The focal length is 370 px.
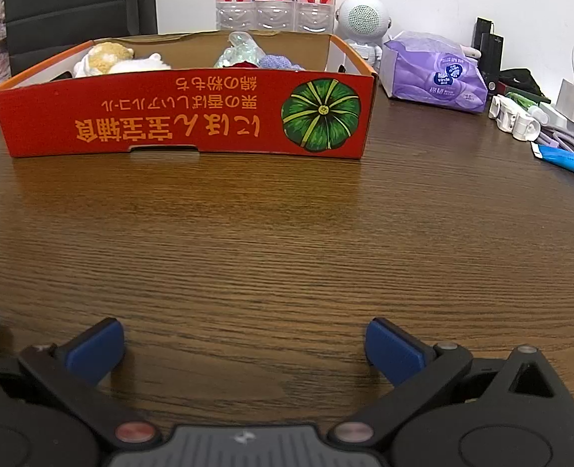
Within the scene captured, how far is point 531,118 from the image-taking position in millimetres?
384

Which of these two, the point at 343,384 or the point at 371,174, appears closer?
the point at 343,384

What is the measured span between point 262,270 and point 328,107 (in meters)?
0.140

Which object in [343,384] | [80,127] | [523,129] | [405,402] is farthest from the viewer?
[523,129]

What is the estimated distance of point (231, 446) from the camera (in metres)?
0.052

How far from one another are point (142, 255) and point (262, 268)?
66 millimetres

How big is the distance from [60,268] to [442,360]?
0.188 m

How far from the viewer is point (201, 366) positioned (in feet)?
0.468

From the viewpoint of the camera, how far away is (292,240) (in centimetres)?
21.1

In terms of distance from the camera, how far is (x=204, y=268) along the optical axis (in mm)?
188

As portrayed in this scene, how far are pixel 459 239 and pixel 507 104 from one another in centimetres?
31.9

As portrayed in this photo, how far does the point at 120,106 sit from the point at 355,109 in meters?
0.179

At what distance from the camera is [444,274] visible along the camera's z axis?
0.197 metres

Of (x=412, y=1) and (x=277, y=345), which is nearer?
(x=277, y=345)

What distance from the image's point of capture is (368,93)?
256mm

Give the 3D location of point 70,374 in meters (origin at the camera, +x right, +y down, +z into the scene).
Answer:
(-0.047, 0.031, 0.068)

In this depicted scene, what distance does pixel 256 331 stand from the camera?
0.160m

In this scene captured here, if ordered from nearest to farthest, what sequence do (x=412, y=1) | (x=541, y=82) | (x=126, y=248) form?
(x=126, y=248) → (x=412, y=1) → (x=541, y=82)

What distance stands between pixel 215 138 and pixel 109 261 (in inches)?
5.30

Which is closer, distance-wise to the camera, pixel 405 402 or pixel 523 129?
pixel 405 402

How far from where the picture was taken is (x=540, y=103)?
485 mm

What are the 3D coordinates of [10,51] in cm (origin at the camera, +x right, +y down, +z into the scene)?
(-47.0, -32.2, 45.7)

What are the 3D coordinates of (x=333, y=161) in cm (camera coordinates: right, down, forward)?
(3.8, -5.7, 29.0)
